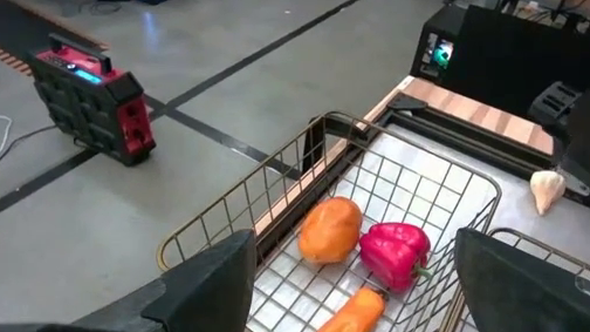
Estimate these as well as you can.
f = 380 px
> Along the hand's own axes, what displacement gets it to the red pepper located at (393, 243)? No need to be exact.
You'd move 7 cm to the right, 15 cm down and 26 cm forward.
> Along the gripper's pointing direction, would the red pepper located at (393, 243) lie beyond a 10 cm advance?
yes
